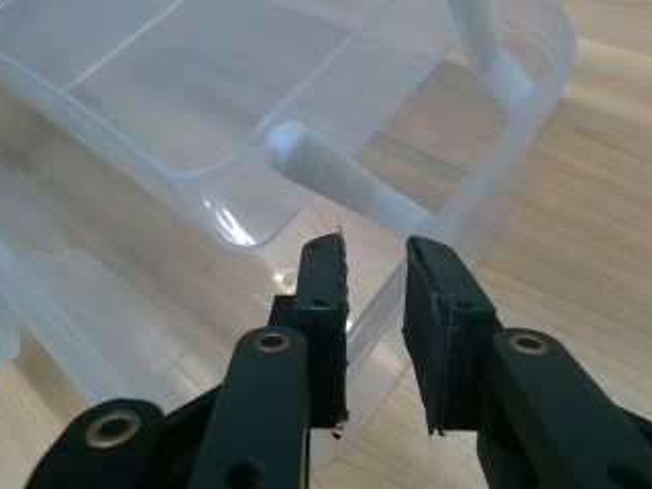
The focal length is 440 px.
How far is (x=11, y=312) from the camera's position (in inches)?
6.80

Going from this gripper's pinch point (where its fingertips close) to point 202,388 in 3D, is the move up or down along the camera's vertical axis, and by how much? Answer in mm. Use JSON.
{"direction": "down", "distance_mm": 61}

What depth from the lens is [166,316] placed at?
233mm

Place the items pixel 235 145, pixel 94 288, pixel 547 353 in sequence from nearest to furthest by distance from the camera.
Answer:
pixel 547 353 < pixel 94 288 < pixel 235 145

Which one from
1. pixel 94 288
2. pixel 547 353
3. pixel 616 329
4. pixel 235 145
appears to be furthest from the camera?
pixel 235 145

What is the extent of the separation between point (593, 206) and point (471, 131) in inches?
3.13

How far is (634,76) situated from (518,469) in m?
0.28

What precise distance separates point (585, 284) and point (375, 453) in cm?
12.2

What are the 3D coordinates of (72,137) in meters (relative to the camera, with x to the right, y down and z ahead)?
(-0.185, -0.078, 0.327)

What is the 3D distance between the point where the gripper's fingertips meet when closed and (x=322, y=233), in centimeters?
13.0

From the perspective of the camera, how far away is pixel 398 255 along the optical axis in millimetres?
225

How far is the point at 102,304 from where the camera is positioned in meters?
0.24

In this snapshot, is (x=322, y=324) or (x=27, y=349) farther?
(x=27, y=349)

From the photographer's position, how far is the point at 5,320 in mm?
172

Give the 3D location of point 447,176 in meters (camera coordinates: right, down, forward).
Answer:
(0.068, -0.038, 0.246)

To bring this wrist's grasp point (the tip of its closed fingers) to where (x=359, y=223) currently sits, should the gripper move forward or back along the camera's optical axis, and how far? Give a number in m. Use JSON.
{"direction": "forward", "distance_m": 0.128}

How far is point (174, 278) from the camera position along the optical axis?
0.24 m

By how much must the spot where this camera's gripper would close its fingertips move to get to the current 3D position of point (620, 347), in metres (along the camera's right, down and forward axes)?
(0.113, 0.037, 0.072)

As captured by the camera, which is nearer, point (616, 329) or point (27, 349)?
point (616, 329)

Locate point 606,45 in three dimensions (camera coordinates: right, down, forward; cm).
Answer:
(17.8, -12.6, 27.4)

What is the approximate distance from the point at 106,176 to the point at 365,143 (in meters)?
0.17

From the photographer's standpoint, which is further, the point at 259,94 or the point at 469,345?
the point at 259,94

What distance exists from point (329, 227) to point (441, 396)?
0.17m

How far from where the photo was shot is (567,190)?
22.7cm

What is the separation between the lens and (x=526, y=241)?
21.7cm

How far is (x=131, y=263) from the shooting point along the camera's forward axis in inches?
10.10

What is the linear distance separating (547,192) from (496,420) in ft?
0.63
